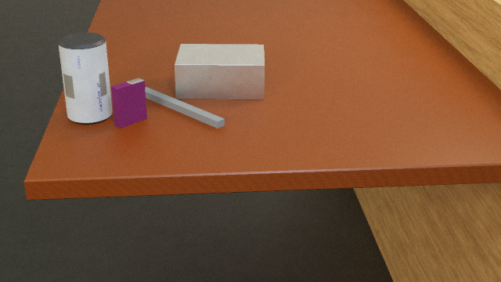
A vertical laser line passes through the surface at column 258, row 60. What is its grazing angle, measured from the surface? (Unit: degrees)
90

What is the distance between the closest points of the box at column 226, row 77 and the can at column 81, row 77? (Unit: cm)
10.6

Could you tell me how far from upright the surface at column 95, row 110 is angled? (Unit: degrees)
0

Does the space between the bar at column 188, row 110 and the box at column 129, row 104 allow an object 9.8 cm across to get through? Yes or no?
No

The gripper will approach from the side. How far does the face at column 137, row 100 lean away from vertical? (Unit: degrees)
0

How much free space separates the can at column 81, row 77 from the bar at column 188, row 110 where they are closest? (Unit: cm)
7.0

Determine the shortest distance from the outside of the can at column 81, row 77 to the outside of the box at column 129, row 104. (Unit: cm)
2.0

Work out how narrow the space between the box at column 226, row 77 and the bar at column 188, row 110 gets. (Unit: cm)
1.5

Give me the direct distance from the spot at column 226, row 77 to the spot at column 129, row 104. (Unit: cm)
16.7

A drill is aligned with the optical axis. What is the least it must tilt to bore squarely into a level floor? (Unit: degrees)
63

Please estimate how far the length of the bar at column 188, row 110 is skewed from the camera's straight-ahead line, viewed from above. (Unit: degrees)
47

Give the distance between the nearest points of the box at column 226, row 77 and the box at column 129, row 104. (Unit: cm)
7.9

